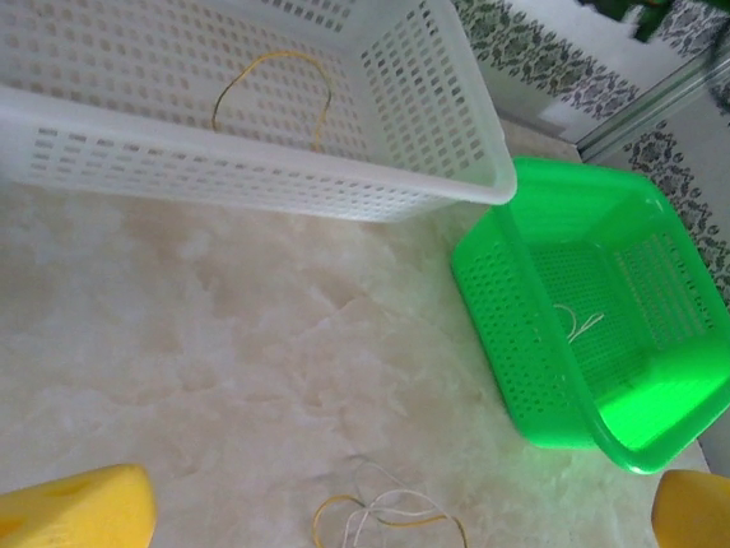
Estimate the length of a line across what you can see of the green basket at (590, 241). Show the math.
Real span ≈ 26.2 cm
Opposite edges: (517, 159), (668, 461)
Span in the image = √((668 − 517)² + (461 − 159)²) = 338 px
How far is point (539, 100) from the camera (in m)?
0.69
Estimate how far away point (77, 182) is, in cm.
26.4
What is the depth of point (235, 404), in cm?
28.9
